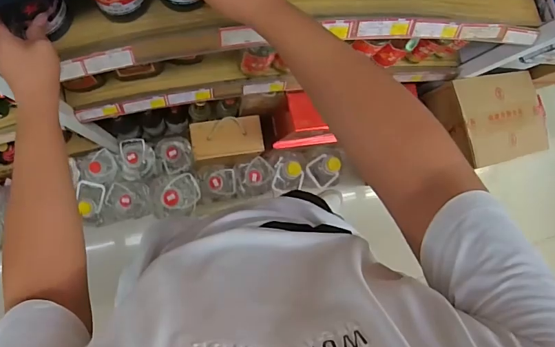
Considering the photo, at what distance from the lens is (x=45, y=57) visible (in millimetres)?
401

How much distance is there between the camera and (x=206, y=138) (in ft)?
3.703

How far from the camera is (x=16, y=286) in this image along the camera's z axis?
0.352 m

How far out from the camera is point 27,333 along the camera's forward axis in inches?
10.95

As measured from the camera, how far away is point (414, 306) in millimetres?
261

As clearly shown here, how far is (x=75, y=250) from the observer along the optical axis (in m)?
0.411

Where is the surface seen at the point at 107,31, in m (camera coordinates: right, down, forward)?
(-0.216, -0.199, 0.516)

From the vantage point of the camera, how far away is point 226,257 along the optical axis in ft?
1.223

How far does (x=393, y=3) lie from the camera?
591 millimetres

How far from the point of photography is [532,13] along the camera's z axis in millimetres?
667

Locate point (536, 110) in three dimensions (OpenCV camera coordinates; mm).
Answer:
(736, -203, 1018)
